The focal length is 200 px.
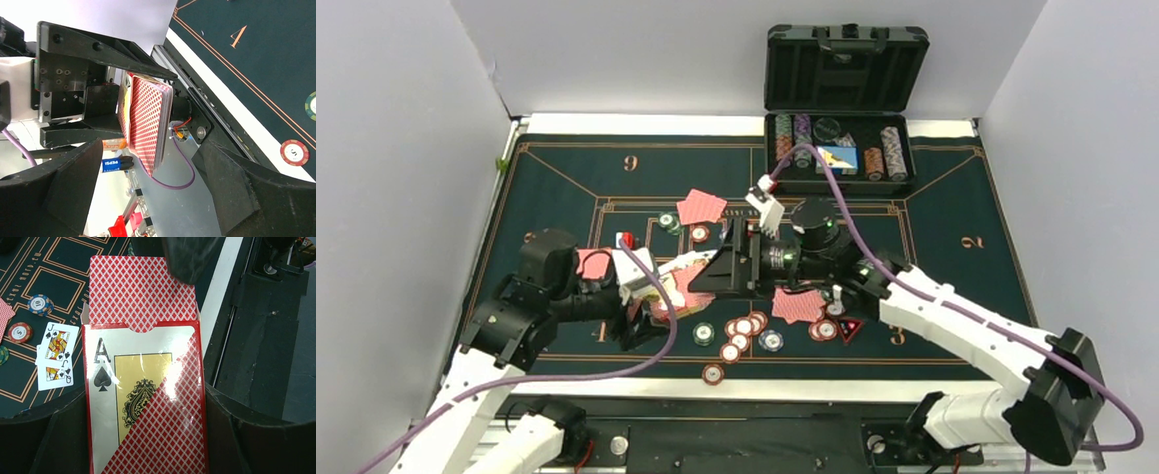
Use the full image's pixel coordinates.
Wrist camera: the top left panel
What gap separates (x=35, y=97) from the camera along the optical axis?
0.19m

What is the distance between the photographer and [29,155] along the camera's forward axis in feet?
0.89

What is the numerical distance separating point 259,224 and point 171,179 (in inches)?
21.70

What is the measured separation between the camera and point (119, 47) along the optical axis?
0.684ft

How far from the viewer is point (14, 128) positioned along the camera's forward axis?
0.36 metres

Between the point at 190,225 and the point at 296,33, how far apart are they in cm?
49.5

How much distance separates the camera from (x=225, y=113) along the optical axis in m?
0.42

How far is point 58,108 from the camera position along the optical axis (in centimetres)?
21.1

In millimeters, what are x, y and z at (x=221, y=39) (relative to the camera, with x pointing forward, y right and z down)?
(416, 140, -169)

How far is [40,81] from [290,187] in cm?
19.4

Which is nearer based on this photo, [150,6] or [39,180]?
[39,180]

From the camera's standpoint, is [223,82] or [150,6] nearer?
[223,82]

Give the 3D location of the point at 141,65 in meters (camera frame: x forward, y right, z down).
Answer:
(0.185, -0.015, -0.049)

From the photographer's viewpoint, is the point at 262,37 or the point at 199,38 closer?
the point at 262,37

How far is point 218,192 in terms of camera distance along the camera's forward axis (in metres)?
0.11

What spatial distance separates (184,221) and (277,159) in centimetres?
34.2

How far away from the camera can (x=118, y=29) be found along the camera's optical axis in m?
0.61
